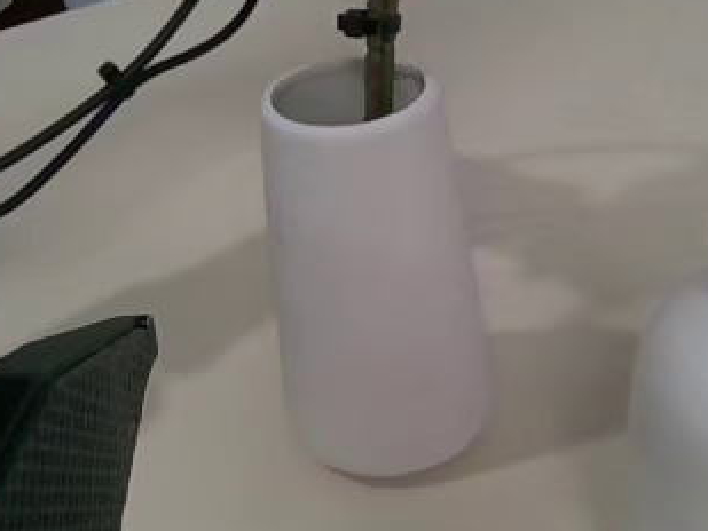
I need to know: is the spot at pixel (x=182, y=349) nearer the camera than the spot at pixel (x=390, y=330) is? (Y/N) N.
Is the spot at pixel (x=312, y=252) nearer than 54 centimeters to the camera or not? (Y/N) Y.
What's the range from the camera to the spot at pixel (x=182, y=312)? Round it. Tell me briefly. It's about 40 centimeters away.
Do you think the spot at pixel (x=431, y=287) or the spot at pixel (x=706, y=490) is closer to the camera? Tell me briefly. The spot at pixel (x=706, y=490), it seems.
